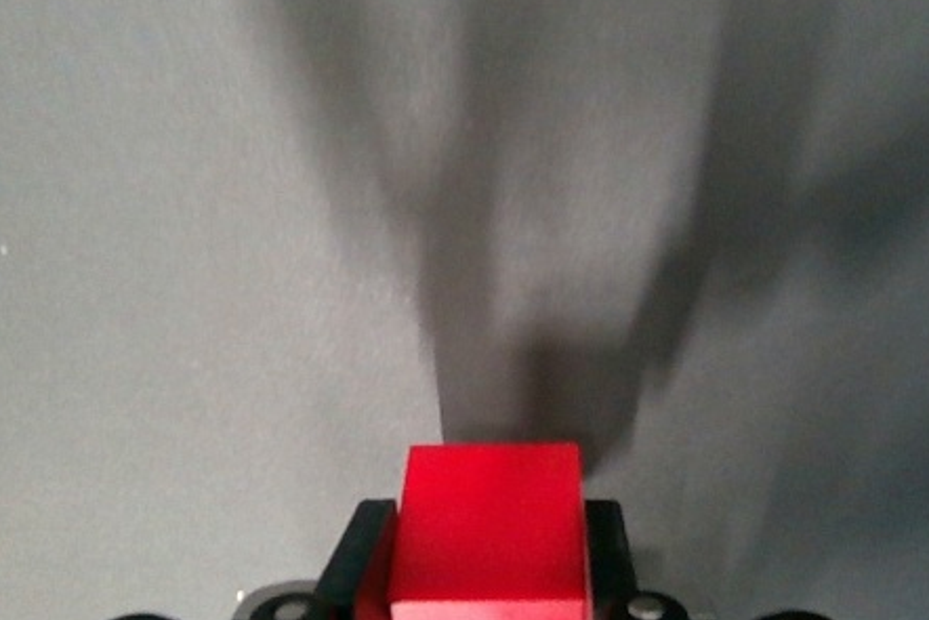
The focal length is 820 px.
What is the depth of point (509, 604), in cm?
13.4
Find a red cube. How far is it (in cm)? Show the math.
Pixel: (488, 560)
Endpoints: (389, 570), (589, 570)
Size in the image = 589 - 389 = 200 px
Real size ~ 3.4 cm
Depth = focal length * real size / size in the image = 820 * 3.4 / 200 = 13.9 cm
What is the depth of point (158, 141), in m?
0.143
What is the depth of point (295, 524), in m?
0.202
